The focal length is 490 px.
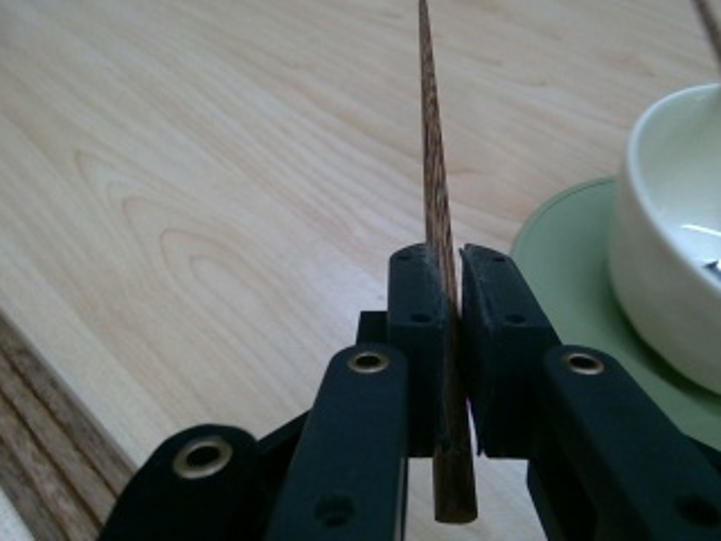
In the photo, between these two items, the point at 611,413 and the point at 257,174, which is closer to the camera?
the point at 611,413

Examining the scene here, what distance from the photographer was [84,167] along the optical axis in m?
0.25

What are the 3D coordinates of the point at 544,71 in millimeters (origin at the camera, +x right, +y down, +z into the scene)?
(117, -127, 301)

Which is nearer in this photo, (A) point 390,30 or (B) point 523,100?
(B) point 523,100

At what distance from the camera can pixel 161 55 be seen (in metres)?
0.31

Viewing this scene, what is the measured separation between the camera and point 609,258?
173mm

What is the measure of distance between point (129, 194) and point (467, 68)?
207 mm

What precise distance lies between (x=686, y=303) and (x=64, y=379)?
0.20m

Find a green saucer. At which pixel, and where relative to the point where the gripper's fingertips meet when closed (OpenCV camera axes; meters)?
(568, 242), offset (0.073, -0.019, 0.099)

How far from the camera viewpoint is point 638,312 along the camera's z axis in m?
0.15

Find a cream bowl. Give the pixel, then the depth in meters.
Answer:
(697, 305), 0.123 meters

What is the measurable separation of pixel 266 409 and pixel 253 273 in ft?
0.20

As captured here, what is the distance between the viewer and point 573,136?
262 millimetres

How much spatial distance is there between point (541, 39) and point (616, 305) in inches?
8.77

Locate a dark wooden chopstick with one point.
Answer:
[438,192]

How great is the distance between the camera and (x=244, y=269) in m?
0.21

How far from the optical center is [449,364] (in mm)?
92

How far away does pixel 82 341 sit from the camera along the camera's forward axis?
0.19 meters

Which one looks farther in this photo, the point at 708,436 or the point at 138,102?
the point at 138,102

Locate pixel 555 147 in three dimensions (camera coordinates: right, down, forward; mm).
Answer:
(106, -67, 256)
